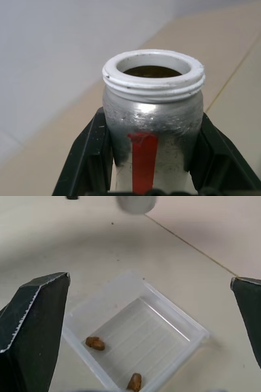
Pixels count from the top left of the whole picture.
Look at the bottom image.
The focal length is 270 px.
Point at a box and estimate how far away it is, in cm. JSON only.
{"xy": [137, 336], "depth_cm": 26.4}
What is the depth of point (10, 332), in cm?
6.1
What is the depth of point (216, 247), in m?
0.346
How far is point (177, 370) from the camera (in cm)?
23.9
